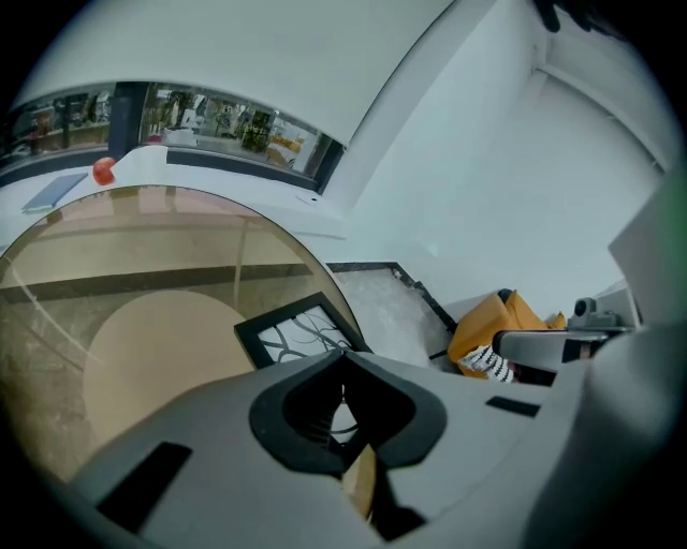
greater camera distance (the surface at (300, 186), the surface at (303, 255)): The surface at (300, 186)
the surface at (392, 208) range from camera: 0.857 m
estimated depth of the surface at (420, 214): 1.091 m
depth reading for the surface at (368, 251): 1.092 m
the surface at (473, 232) z-depth: 1.150 m
